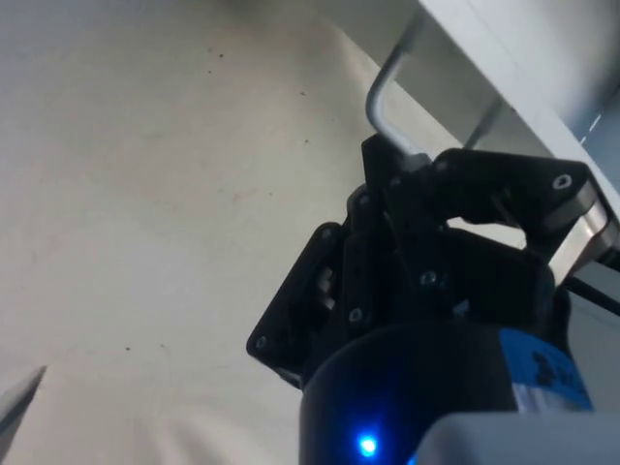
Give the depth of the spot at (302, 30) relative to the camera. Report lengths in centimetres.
51.8 centimetres
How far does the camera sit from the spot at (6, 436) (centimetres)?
50.5 centimetres
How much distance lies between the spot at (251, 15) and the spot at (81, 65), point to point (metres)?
0.142 metres
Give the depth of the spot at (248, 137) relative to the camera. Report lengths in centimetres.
53.2 centimetres
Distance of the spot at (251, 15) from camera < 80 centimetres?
yes
